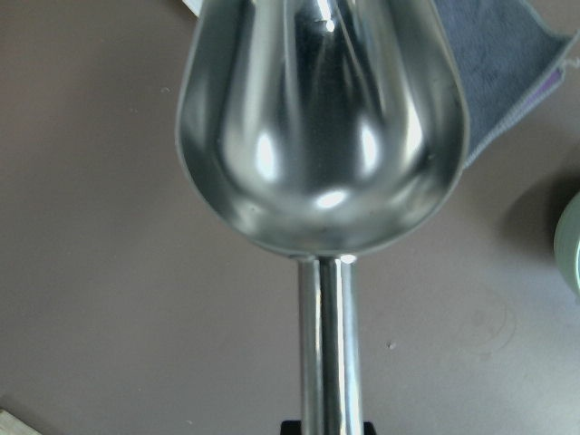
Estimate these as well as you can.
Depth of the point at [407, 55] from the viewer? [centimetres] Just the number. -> 16.2
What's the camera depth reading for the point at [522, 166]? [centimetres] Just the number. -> 35.8
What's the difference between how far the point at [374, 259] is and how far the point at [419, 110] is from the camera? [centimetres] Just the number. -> 20.9
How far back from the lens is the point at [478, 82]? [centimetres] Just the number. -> 33.0
